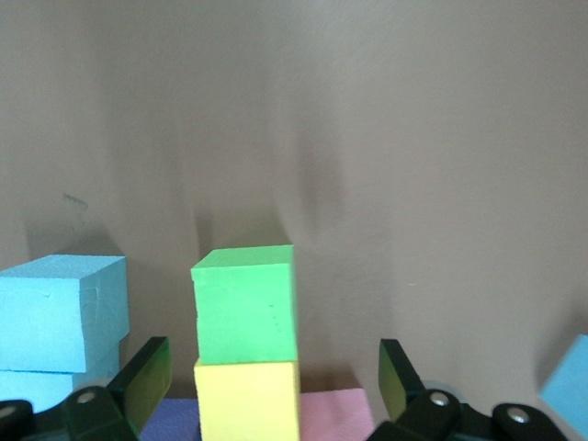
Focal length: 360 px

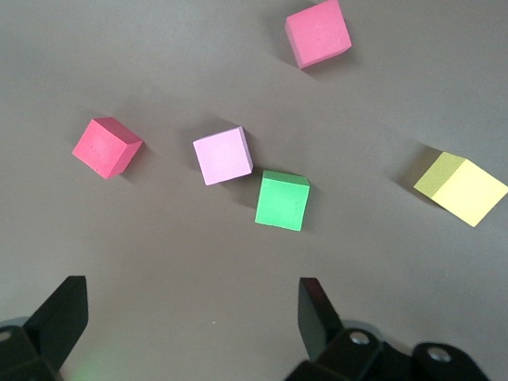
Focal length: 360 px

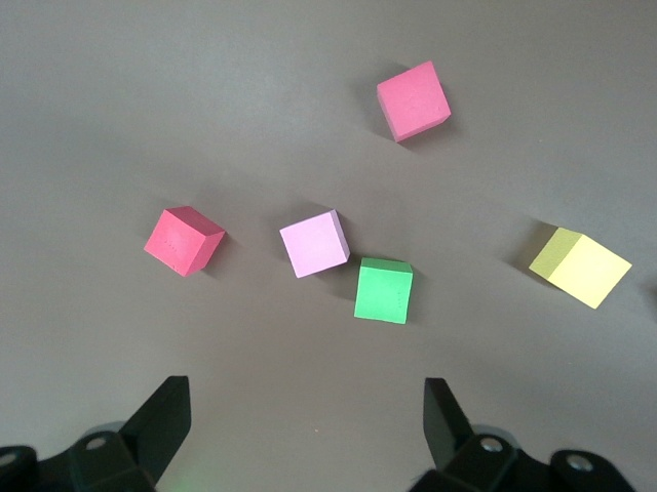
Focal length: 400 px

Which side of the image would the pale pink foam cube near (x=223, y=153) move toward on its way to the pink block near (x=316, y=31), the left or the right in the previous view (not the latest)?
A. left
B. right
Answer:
B
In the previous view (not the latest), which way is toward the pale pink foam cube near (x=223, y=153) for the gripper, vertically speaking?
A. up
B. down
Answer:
A
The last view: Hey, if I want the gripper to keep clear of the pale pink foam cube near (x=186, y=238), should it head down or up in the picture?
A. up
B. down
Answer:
B
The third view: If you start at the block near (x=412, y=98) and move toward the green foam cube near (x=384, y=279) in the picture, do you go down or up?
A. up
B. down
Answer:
B
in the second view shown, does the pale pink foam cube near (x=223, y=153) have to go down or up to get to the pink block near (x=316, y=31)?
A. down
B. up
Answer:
B
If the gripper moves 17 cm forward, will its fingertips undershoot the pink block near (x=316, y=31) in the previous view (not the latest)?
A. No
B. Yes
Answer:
B
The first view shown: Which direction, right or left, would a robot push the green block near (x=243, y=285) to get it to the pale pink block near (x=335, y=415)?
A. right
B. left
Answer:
A
